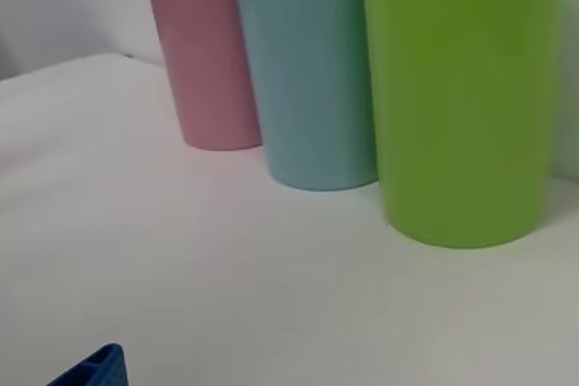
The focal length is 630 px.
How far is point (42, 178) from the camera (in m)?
0.711
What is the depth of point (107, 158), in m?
0.747
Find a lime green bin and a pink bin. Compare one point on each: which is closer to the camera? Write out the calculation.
Lime green bin: pixel (465, 67), depth ≈ 44.7 cm
Pink bin: pixel (194, 3), depth ≈ 64.9 cm
Depths: 44.7 < 64.9
Closer: lime green bin
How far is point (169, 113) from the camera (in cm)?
86.3
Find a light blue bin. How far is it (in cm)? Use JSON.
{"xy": [303, 24], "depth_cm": 54.9}
